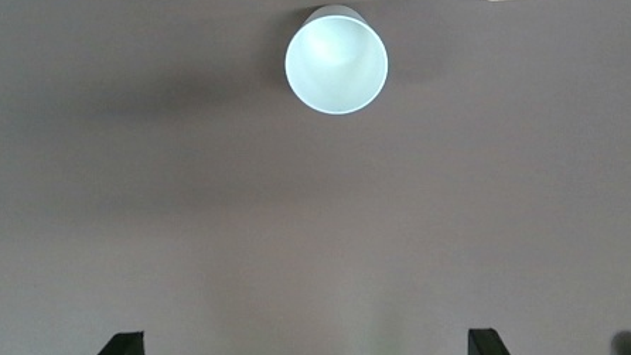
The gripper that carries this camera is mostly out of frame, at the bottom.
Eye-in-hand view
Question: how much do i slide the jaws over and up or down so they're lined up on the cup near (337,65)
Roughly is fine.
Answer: Right: 1 cm, then up: 9 cm

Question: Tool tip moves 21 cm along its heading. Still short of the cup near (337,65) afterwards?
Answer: Yes

